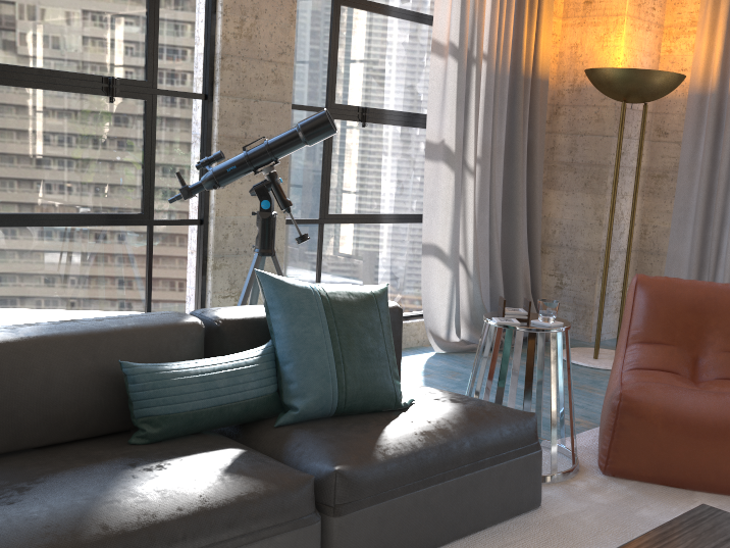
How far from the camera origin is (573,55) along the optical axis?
6.33m

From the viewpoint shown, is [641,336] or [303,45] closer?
[641,336]

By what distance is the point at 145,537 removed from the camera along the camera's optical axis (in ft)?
7.03

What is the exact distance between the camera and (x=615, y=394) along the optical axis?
363cm

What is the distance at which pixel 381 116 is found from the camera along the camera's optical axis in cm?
543

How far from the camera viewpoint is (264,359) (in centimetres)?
288

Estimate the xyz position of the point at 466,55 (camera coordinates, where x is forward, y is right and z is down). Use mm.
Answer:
(5500, 617, -1324)

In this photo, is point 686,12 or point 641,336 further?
point 686,12

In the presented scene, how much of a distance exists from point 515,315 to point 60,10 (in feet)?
7.75

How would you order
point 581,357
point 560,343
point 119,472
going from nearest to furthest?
1. point 119,472
2. point 560,343
3. point 581,357

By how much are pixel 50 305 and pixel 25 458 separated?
1848mm

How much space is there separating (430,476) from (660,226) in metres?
4.25

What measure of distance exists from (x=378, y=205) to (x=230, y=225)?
44.5 inches

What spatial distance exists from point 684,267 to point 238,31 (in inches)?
134

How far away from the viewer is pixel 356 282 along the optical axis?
18.0 ft

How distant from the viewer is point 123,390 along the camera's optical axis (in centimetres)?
267

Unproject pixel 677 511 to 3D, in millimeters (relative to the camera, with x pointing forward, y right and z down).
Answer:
(3279, 1164, 885)

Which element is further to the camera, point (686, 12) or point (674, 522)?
point (686, 12)

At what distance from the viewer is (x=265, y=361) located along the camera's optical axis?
2.88 meters

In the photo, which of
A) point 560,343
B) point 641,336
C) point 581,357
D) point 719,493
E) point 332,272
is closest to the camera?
point 719,493

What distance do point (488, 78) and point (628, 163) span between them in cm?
134

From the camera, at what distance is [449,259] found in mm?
5643

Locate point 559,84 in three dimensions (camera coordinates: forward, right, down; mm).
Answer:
(6428, 1389, -1356)
